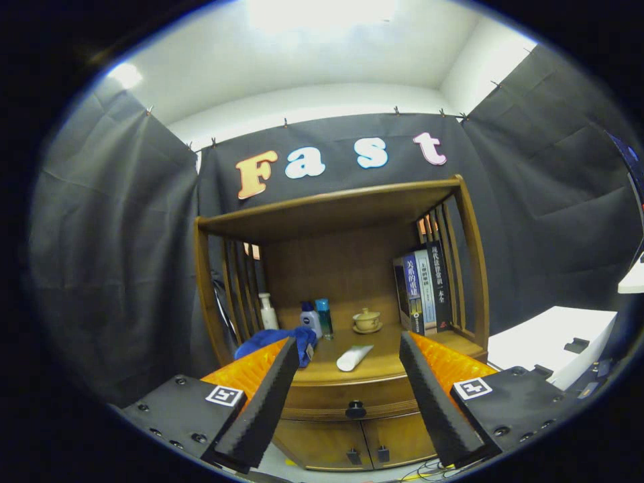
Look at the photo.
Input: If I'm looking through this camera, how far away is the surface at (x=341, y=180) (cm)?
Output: Roughly 152.8 cm.
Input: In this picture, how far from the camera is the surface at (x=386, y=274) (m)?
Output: Roughly 0.724 m.
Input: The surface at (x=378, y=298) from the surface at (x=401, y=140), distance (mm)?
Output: Roughly 1508 mm.
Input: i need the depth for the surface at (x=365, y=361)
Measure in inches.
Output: Roughly 16.2 in.
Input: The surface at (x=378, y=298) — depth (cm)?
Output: Roughly 71.4 cm.
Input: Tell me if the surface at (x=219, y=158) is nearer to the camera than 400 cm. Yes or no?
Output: Yes.
